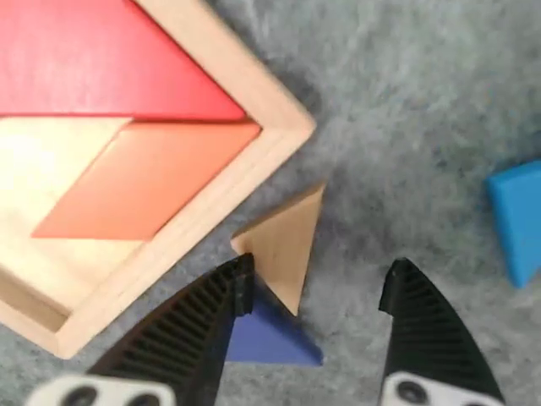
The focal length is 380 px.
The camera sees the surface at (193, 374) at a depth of 7.9cm.
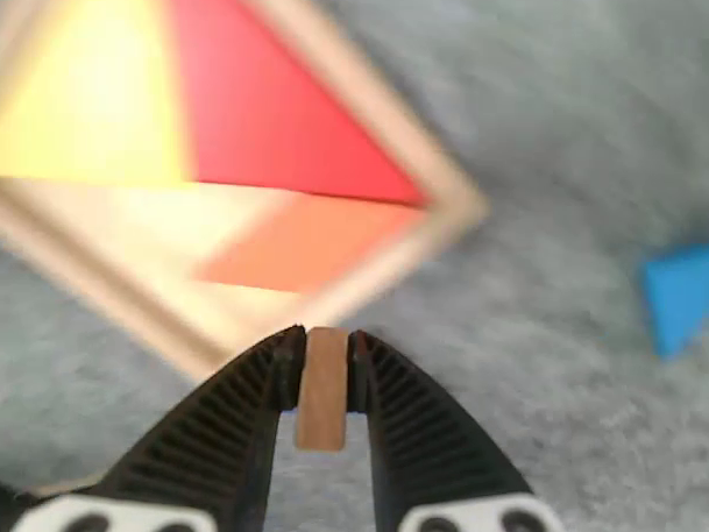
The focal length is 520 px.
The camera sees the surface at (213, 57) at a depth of 13.8cm.
